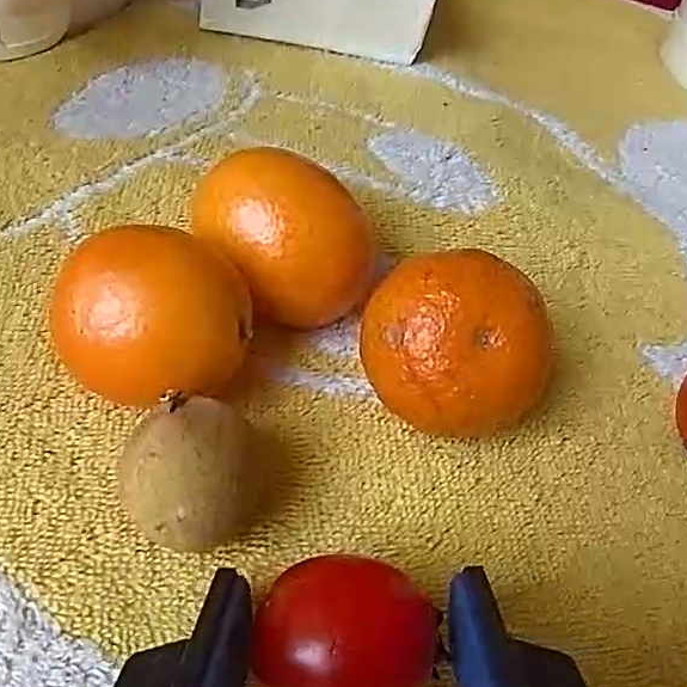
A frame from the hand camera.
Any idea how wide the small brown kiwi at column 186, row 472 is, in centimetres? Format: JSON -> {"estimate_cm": 2.4}
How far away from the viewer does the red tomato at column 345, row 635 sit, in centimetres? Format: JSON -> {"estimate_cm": 10.6}
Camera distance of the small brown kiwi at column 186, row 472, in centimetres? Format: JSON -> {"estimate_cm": 12.1}
